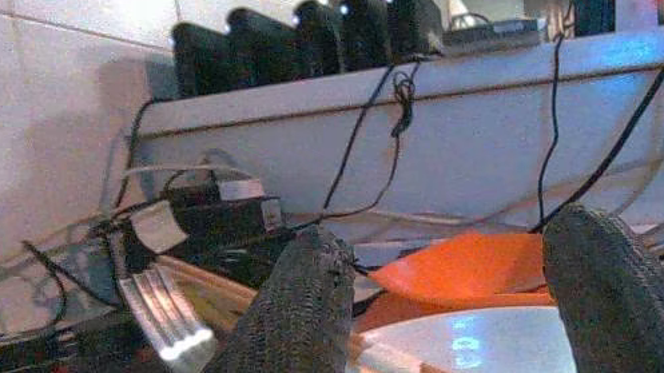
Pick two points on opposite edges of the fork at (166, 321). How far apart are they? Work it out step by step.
Physical span ≈ 1.9 cm
Edge pixels: (147, 337), (190, 304)
Span in pixels = √((190 − 147)² + (337 − 304)²) = 54 px
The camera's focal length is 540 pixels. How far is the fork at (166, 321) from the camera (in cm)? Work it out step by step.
Distance = focal length × physical span / span in pixels = 540 × 1.9 / 54 = 19.0 cm
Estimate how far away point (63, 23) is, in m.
0.647
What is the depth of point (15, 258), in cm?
56.7
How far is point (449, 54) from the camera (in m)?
0.577
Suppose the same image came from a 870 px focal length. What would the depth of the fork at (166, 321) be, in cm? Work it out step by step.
Distance = focal length × physical span / span in pixels = 870 × 1.9 / 54 = 30.6 cm
